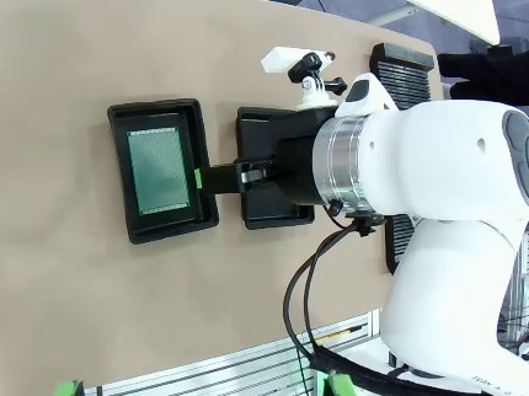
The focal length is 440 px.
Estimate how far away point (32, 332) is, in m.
0.572
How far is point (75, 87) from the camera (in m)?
0.568
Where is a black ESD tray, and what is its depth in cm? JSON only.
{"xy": [181, 113], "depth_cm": 63.7}
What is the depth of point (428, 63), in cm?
83.6
